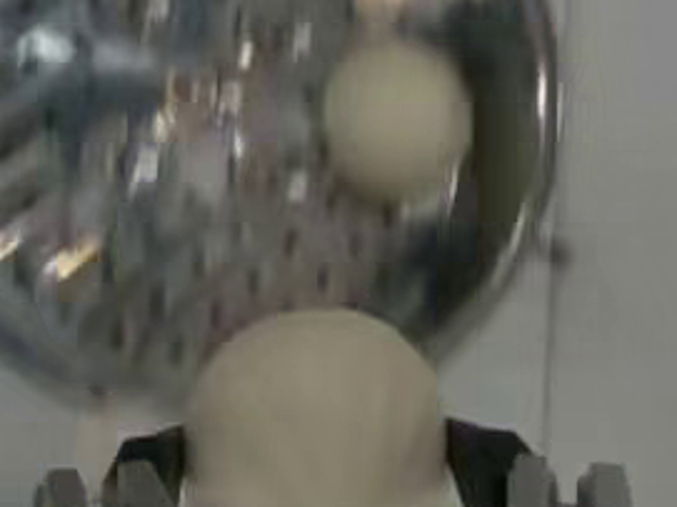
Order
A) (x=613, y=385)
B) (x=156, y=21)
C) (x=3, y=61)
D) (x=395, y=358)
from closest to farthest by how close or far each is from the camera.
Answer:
1. (x=395, y=358)
2. (x=3, y=61)
3. (x=156, y=21)
4. (x=613, y=385)

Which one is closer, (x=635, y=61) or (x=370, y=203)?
(x=370, y=203)

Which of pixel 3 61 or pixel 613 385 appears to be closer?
pixel 3 61

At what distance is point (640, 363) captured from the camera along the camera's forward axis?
0.55m

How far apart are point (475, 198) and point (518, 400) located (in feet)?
0.84

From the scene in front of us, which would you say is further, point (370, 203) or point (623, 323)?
point (623, 323)

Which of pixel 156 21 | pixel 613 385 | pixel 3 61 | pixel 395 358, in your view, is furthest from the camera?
pixel 613 385

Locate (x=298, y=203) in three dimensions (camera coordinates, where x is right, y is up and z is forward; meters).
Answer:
(-0.019, 0.024, 0.393)

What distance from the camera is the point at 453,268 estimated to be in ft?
1.27

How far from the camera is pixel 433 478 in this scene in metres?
0.23

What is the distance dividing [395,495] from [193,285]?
0.17 metres

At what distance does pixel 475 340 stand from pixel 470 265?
23.3cm

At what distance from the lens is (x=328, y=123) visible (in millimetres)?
391

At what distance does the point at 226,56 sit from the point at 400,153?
9.5 centimetres

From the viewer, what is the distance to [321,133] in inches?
15.75

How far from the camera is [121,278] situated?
1.157 feet

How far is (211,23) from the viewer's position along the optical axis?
0.39 meters

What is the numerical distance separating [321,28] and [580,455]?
350 millimetres

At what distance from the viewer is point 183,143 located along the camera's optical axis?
37.3 cm

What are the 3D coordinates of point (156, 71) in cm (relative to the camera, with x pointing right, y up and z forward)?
(-8.3, 8.3, 37.3)

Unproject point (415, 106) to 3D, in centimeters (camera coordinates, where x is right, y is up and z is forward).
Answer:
(3.4, 6.6, 37.2)

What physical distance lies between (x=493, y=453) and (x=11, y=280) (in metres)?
0.21

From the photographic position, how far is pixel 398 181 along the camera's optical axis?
386 millimetres
